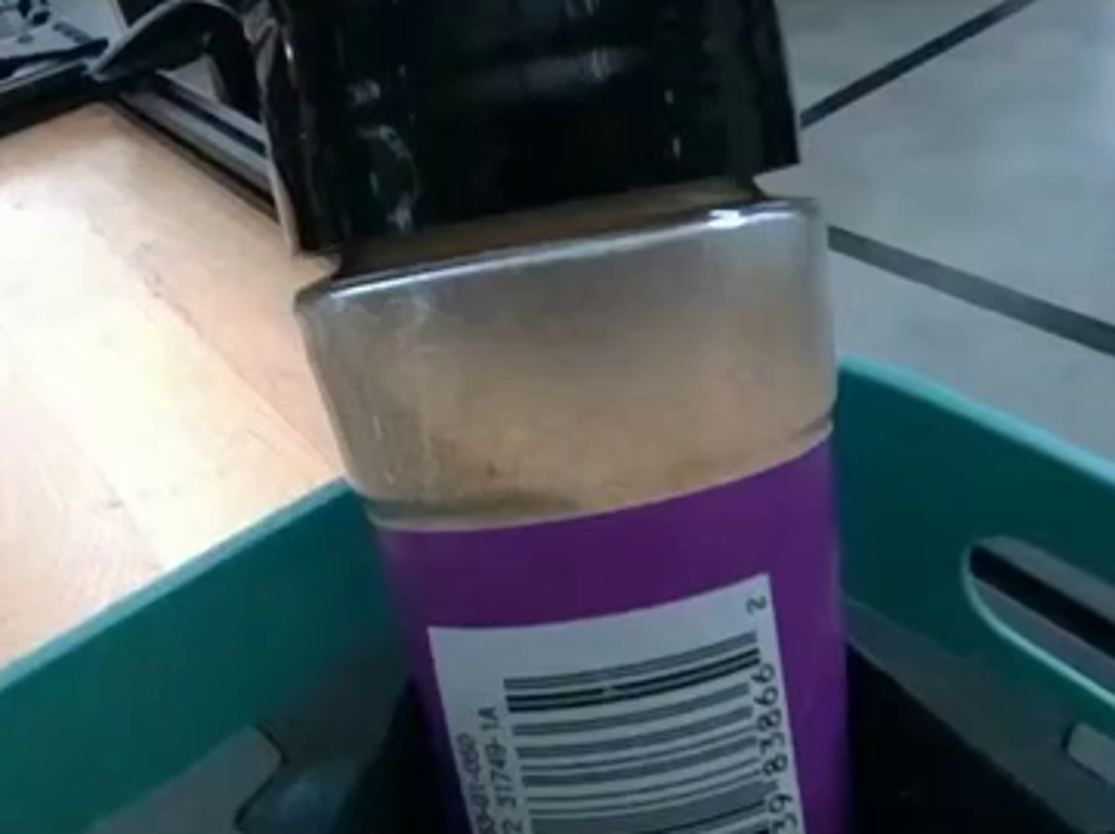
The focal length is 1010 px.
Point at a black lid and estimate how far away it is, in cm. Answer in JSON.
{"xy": [523, 60], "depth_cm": 6.7}
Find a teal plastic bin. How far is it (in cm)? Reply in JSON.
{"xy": [84, 724], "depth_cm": 13.1}
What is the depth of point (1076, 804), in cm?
6.2
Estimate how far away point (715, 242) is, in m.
0.069
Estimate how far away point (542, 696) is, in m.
0.074
